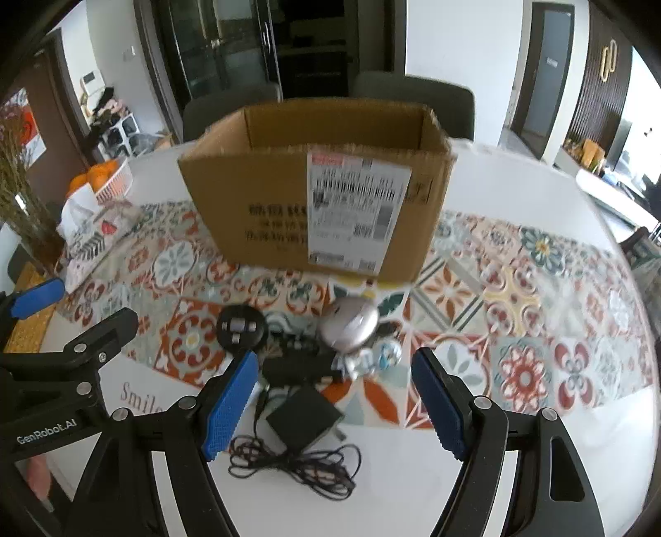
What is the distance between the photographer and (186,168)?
18.5 cm

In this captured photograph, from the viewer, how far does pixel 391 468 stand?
0.177m

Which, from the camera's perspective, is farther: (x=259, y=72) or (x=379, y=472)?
(x=259, y=72)

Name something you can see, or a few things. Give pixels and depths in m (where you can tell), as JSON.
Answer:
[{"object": "open cardboard box", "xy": [318, 198], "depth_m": 0.196}, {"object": "white table", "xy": [507, 482]}, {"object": "round black plug adapter", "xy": [241, 329], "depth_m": 0.230}, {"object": "silver mouse", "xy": [349, 326], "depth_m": 0.224}]

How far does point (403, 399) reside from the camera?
0.211m

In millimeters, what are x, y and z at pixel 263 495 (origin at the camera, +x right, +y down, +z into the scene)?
(-64, 191, 165)

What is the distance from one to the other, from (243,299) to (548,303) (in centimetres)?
38.8

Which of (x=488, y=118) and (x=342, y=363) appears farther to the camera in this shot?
(x=488, y=118)

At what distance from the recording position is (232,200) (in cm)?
21.2

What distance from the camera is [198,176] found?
0.191 metres

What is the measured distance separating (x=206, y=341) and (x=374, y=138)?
1.008 feet

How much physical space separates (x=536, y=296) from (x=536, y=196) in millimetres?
272

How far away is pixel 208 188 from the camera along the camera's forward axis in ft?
0.663

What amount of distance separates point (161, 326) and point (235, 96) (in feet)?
2.158

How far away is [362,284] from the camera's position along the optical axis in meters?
0.282

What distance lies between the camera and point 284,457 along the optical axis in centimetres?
17.0

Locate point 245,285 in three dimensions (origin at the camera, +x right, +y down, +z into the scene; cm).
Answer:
(-10.5, 0.1, 29.0)
